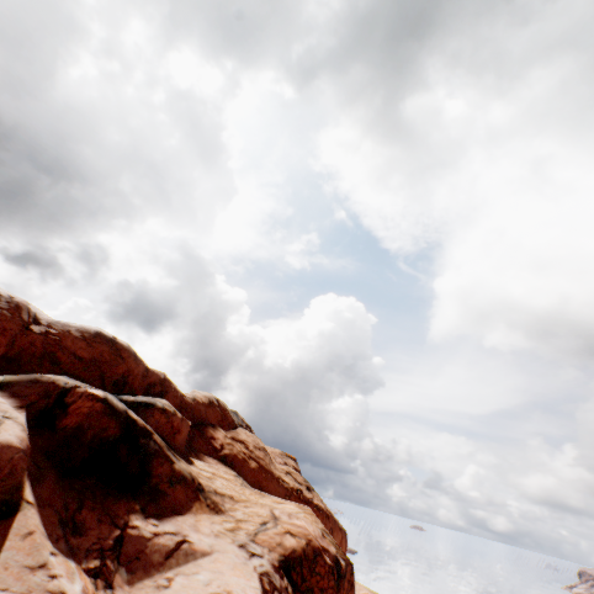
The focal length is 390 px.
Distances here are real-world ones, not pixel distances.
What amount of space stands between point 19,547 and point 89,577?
2511 mm

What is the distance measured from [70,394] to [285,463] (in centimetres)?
3345

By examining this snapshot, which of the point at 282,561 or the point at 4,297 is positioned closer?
the point at 282,561

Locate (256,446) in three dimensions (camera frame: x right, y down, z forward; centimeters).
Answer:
(-377, 1393, 3523)

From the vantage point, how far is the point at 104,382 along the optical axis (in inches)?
959

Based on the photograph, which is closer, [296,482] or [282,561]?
[282,561]

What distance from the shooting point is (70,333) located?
24.2 meters

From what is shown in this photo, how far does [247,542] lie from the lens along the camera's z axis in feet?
58.5

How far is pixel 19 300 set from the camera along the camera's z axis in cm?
2378

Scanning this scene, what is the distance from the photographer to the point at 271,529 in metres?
19.4

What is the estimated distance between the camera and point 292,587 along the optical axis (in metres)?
16.8

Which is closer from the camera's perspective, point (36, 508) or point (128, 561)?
point (36, 508)

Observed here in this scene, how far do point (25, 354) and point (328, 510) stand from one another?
104 feet

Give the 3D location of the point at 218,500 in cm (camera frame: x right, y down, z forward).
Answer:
(-434, 1126, 2073)

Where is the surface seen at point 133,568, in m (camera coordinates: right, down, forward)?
(-6.24, 10.39, 14.09)

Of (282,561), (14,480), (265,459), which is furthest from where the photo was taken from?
(265,459)

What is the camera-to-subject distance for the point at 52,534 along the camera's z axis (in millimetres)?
12629

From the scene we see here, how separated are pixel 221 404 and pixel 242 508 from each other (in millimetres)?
14891

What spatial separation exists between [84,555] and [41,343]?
44.3 feet

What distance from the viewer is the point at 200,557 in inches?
619

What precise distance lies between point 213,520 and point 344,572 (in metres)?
7.68

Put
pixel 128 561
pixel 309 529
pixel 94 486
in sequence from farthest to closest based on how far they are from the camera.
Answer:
pixel 309 529
pixel 94 486
pixel 128 561

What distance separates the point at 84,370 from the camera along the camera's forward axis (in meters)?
23.6
